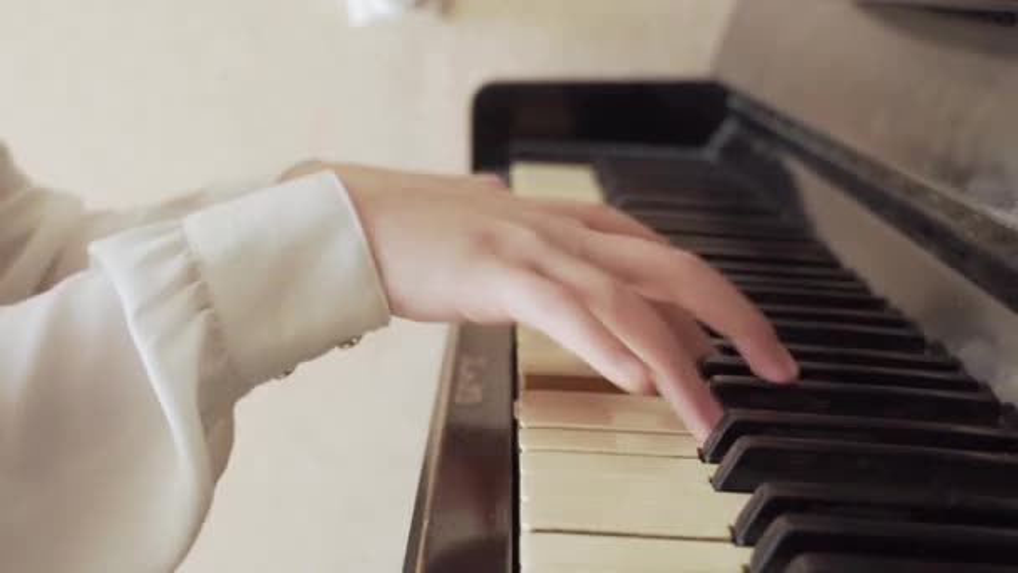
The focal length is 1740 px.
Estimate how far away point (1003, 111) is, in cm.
53.4
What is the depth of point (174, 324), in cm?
48.4
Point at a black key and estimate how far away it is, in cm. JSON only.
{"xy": [858, 399], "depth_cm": 49.1}
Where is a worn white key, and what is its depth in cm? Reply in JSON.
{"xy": [628, 506], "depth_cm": 44.2}
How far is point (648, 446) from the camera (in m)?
0.474
